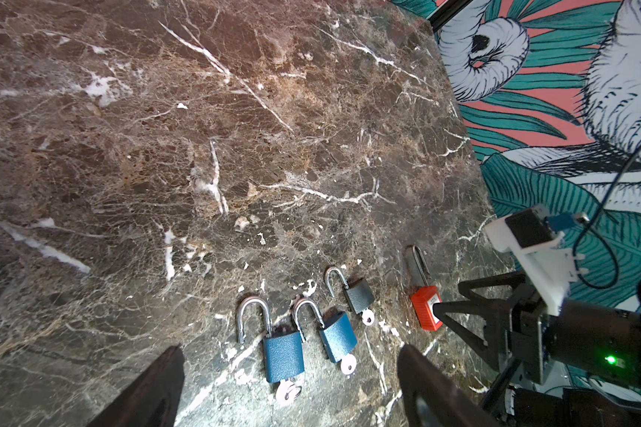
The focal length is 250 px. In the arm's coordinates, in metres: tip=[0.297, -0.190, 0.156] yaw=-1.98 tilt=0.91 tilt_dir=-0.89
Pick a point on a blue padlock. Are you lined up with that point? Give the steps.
Blue padlock: pixel (283, 355)
Going straight down, the gripper lands at: (197, 329)
Offset right in the picture ~ 0.076 m
Offset up in the picture ~ -0.024 m
Picture right, in the arm's axes = (cos(yaw), sin(yaw)) = (cos(-1.98), sin(-1.98)) = (-0.398, -0.917)
Picture up, in the arm's axes = (-sin(yaw), cos(yaw)) = (0.917, -0.398)
Move = offset right * picture right + offset up * picture up = 0.076 * (-0.398, -0.917) + (-0.024) * (0.917, -0.398) = (-0.052, -0.060) m
Goal = tip + move = (0.297, -0.190) + (-0.052, -0.060) = (0.245, -0.250) m
Distance to move = sqrt((-0.052)**2 + (-0.060)**2) = 0.079 m
Lined up (within 0.02 m)? 0.079 >= 0.02, so no
